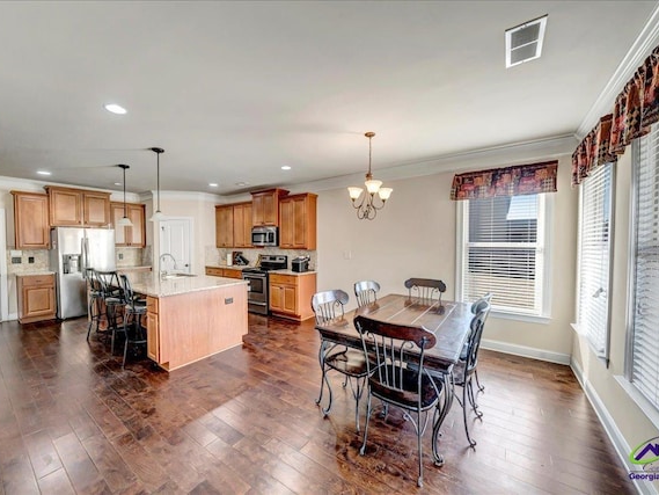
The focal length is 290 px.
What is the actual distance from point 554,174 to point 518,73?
6.08 feet

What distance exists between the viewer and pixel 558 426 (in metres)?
2.27

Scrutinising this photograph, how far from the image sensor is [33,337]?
3984mm

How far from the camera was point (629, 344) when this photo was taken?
1.94m

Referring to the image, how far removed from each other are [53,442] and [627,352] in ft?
12.9

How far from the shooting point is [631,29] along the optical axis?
1621mm

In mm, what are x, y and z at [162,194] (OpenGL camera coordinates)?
(-3674, 1169, -6156)

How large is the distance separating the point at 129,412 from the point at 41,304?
427cm

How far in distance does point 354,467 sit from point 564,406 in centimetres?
198

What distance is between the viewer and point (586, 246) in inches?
118

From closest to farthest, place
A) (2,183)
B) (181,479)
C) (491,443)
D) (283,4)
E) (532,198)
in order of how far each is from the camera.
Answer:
1. (283,4)
2. (181,479)
3. (491,443)
4. (532,198)
5. (2,183)

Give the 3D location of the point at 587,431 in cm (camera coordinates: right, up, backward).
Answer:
(190, -136, -221)

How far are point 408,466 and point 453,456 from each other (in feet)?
1.12

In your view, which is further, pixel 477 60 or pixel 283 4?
pixel 477 60

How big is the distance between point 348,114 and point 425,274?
8.37 feet

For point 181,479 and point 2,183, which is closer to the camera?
point 181,479

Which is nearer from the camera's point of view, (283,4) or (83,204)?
(283,4)

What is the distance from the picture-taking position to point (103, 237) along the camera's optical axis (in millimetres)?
5399

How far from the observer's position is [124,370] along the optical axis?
3.05 metres

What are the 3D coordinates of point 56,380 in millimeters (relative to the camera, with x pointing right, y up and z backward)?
(-2747, -1334, -2771)

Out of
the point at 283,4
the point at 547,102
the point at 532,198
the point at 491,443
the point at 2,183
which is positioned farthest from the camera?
the point at 2,183

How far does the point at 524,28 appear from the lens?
157 cm

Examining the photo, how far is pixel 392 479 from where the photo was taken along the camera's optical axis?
1.73m
